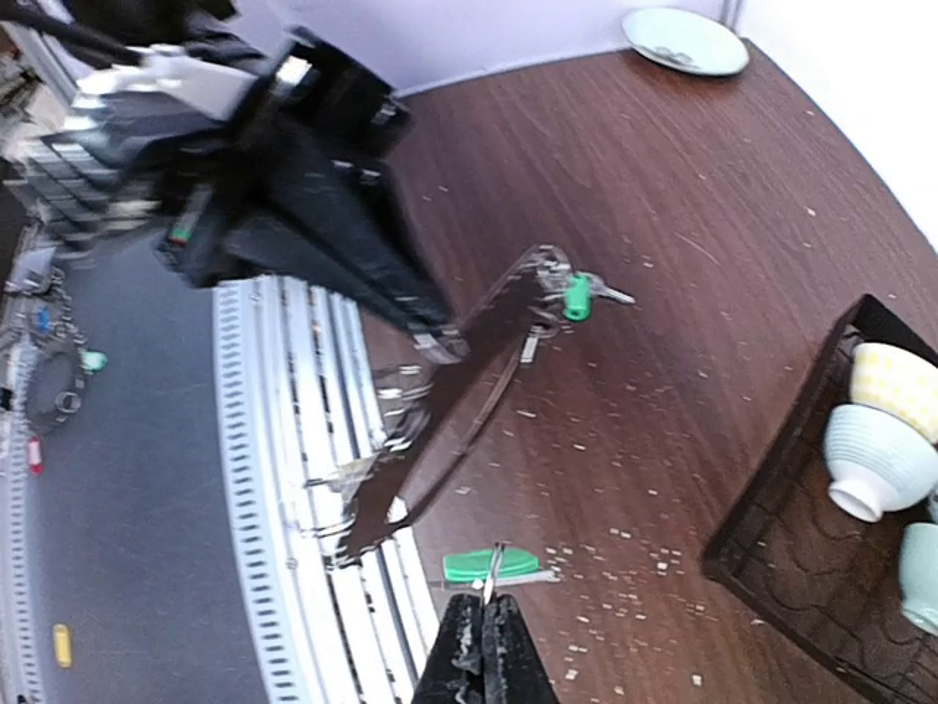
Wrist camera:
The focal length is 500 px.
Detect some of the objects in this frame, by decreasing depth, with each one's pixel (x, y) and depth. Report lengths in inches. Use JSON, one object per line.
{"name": "black plastic tray", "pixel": [825, 578], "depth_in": 12.4}
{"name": "yellow checkered bowl", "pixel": [890, 379], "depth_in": 11.6}

